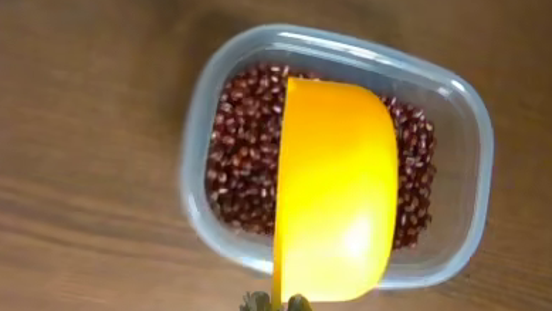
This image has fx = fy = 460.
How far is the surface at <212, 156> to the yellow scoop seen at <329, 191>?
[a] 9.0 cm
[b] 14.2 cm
b
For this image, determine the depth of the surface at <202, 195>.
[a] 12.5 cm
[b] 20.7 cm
b
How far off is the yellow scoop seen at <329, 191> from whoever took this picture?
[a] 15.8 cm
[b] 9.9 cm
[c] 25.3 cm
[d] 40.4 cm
b
